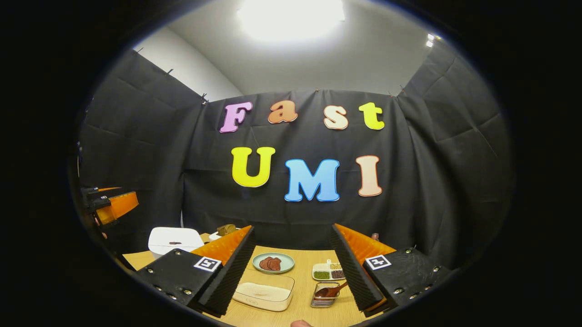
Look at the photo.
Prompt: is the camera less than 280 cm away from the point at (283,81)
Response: Yes

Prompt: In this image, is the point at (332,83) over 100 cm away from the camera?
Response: Yes

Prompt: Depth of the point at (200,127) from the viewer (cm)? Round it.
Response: 113 cm

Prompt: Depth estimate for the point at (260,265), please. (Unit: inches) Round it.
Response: 21 in

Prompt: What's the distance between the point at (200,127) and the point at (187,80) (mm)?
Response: 1096 mm

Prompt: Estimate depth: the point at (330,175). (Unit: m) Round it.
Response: 0.91 m

